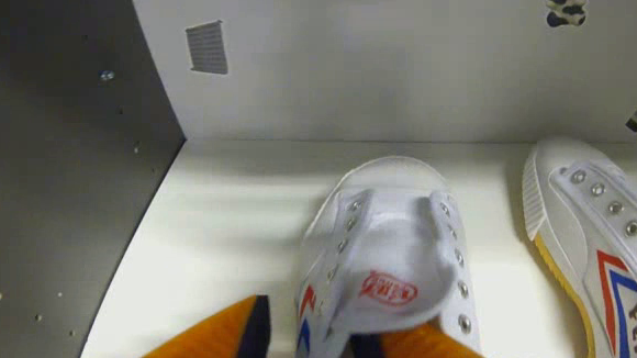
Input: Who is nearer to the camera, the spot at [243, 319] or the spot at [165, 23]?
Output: The spot at [243, 319], by the look of it.
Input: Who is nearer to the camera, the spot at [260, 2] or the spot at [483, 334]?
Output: The spot at [483, 334], by the look of it.
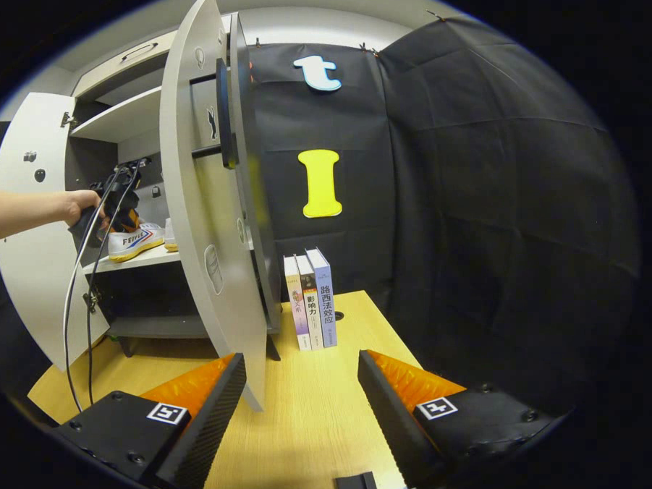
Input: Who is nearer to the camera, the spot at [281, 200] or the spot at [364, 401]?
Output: The spot at [364, 401], by the look of it.
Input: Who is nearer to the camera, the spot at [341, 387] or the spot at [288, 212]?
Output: The spot at [341, 387], by the look of it.
